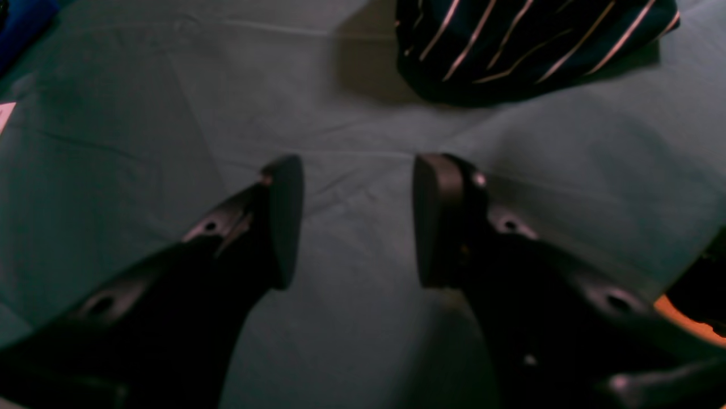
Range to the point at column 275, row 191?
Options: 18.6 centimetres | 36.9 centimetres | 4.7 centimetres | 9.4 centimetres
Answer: 9.4 centimetres
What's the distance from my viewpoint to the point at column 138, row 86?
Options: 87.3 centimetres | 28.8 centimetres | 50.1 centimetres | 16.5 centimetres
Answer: 28.8 centimetres
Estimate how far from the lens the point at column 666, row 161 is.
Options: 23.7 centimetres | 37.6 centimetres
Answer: 23.7 centimetres
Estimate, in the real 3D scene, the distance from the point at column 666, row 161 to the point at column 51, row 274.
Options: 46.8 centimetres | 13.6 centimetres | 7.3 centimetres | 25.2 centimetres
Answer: 46.8 centimetres
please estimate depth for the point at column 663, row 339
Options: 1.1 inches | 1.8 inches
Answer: 1.8 inches
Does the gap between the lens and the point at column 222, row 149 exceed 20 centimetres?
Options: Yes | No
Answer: Yes
